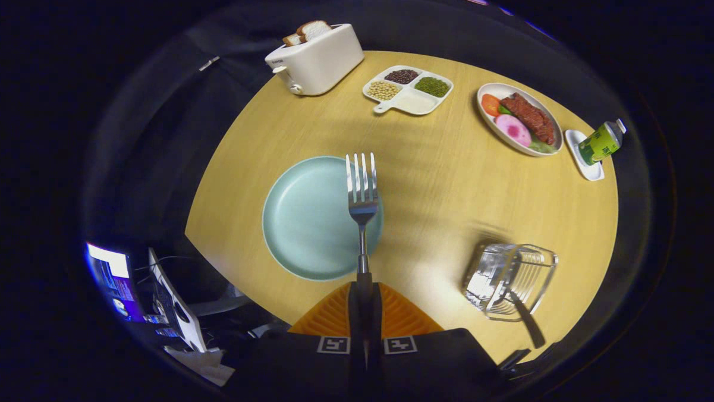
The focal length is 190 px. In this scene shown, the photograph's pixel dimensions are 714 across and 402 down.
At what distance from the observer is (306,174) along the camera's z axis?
1.035ft

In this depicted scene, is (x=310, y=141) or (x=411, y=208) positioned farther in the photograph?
(x=310, y=141)

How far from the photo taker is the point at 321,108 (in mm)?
374

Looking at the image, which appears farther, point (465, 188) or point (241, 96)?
point (241, 96)

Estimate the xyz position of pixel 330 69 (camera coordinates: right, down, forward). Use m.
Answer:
(-0.062, -0.328, 0.328)

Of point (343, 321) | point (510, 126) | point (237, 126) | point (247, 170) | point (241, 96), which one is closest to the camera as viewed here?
point (343, 321)

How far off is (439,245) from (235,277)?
395 mm

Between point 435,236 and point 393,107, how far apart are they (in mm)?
280

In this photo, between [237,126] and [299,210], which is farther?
[237,126]

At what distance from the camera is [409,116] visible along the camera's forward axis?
1.045ft

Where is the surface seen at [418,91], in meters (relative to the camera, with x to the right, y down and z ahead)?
(0.114, -0.245, 0.307)

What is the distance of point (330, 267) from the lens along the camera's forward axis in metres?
0.271

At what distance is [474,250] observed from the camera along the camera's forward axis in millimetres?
235

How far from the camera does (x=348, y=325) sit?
78mm

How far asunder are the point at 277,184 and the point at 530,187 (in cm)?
43.0

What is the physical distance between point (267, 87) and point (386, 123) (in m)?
0.451

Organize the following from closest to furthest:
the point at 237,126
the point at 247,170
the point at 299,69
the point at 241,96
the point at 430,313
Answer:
the point at 430,313 → the point at 299,69 → the point at 247,170 → the point at 237,126 → the point at 241,96

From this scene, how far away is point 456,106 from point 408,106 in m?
0.101

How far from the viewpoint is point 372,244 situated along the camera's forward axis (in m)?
0.254

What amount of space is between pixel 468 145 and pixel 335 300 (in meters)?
0.320

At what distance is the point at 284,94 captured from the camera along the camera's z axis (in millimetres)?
431

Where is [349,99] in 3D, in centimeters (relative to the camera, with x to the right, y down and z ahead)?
(-1.9, -24.9, 36.5)

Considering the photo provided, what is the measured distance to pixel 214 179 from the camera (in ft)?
1.322
